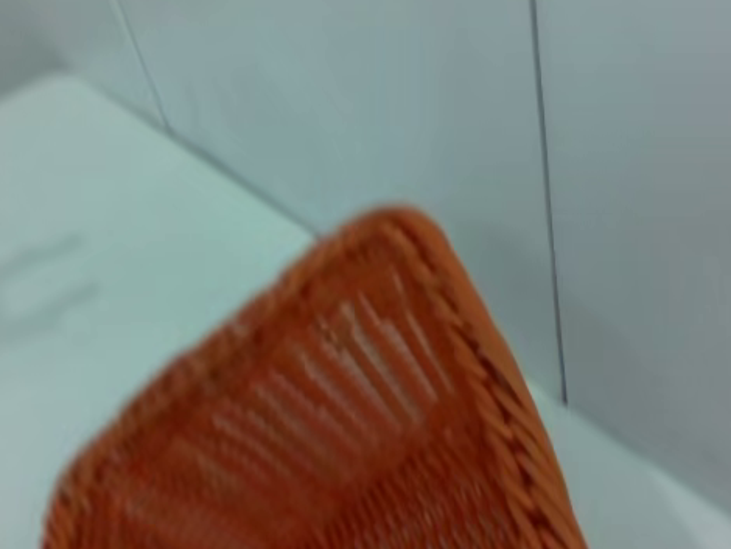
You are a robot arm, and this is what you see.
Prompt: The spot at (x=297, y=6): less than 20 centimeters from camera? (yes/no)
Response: no

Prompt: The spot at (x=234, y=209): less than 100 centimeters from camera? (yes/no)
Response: yes

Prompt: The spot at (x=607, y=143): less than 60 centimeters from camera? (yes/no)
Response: yes

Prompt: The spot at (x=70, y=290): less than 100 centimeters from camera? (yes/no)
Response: yes

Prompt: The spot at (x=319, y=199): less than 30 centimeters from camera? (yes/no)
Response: no

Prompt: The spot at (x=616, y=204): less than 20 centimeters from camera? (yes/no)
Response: no

